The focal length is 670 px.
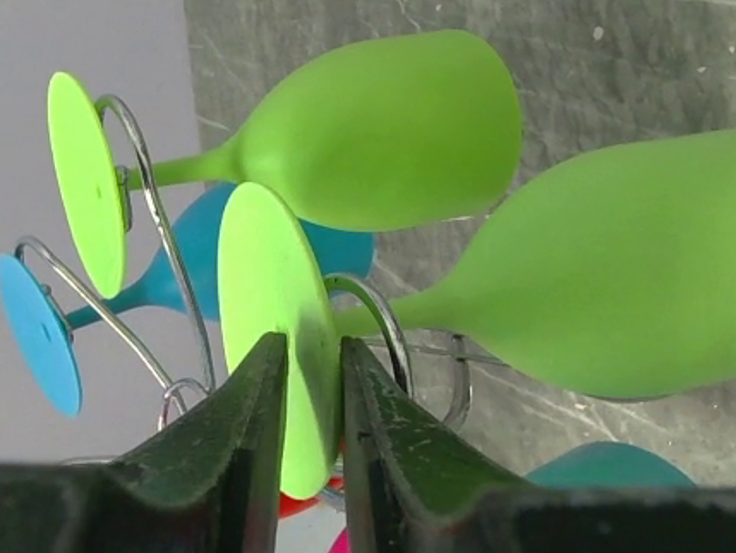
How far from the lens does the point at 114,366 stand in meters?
0.71

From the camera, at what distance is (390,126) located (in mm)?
251

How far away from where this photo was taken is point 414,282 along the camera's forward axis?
1.898 feet

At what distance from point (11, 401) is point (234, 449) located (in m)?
0.66

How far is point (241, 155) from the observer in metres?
0.24

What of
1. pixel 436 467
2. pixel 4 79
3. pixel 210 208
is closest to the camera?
pixel 436 467

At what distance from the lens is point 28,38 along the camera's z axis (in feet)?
2.06

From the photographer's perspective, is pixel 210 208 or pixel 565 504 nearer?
pixel 565 504

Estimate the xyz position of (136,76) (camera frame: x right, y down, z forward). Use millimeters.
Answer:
(-253, -218, 711)

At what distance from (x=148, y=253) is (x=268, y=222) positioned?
624 mm

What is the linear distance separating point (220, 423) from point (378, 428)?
0.02m

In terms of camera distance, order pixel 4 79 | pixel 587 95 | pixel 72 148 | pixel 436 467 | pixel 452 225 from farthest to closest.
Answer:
pixel 4 79
pixel 452 225
pixel 587 95
pixel 72 148
pixel 436 467

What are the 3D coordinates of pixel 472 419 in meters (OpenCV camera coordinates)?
(0.085, 0.117, 0.561)

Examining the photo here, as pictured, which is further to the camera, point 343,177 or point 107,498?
point 343,177

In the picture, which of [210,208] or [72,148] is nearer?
[72,148]

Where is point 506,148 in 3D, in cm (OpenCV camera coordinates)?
(5.7, -5.3, 28.0)

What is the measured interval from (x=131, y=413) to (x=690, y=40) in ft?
2.06

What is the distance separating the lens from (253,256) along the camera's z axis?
16.6 centimetres

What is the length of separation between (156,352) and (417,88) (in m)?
0.58

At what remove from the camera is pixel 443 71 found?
26.4cm

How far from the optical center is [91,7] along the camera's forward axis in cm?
67.2

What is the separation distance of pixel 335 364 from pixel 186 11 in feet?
2.36

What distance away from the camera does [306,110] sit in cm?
24.5
